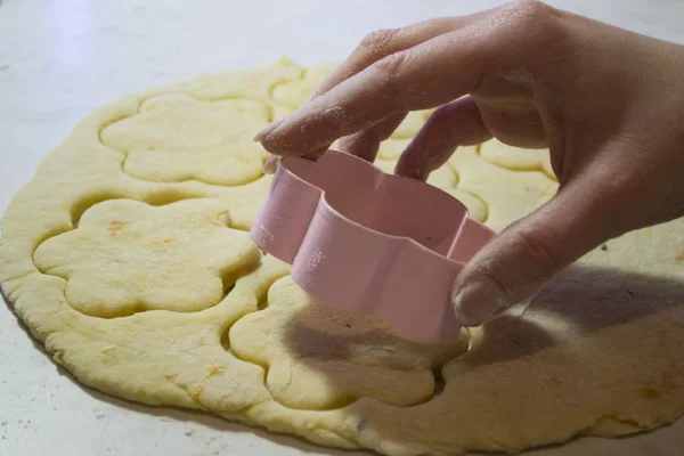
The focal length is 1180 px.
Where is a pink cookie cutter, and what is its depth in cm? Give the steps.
Location: (369, 242)
Edges: (269, 189), (452, 281)
Size in pixels = √((452 - 269)² + (281 - 189)²) = 205 px
Real size ≈ 7.0 cm
Depth = focal length × real size / size in pixels = 1180 × 7.0 / 205 = 40.3 cm
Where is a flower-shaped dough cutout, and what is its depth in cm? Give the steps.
Location: (334, 355)
Edges: (231, 330), (432, 375)
Size in pixels = √((432 - 231)² + (375 - 330)²) = 206 px
Real size ≈ 7.2 cm
Depth = focal length × real size / size in pixels = 1180 × 7.2 / 206 = 41.2 cm
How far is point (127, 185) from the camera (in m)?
0.505
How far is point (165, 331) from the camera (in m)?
0.423
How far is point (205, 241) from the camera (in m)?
0.471
